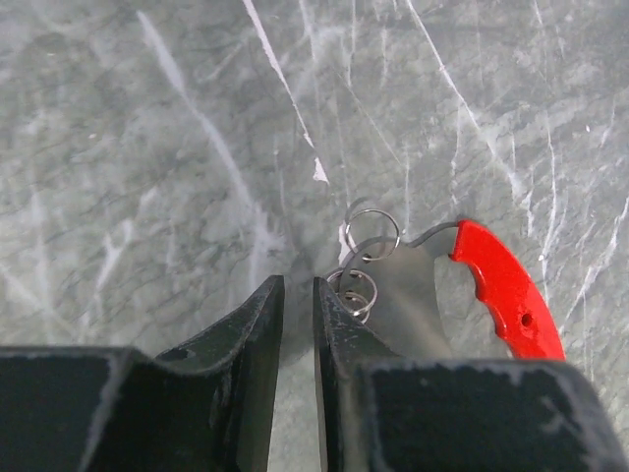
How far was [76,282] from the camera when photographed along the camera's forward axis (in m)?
0.139

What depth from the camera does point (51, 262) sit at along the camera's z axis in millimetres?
136

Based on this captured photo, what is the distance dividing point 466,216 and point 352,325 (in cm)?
10.8

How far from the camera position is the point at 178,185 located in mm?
147

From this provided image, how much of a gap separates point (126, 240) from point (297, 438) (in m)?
0.107

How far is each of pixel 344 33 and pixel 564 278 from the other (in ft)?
0.540

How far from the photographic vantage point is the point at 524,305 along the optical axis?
18.7 cm

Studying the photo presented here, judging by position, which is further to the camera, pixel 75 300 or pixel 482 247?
pixel 482 247

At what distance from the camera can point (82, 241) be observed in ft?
0.456

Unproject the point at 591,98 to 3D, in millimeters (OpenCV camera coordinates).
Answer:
(147, -74, 202)

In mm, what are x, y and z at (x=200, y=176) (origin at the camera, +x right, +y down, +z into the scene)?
(-44, -24, 149)

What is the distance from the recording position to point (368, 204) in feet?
0.554

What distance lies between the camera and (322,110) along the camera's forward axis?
16.2 cm

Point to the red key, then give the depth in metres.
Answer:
(506, 289), 0.185 metres

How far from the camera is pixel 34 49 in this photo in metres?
0.133

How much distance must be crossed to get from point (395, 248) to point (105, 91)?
0.429ft

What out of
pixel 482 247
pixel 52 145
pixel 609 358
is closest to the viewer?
pixel 52 145
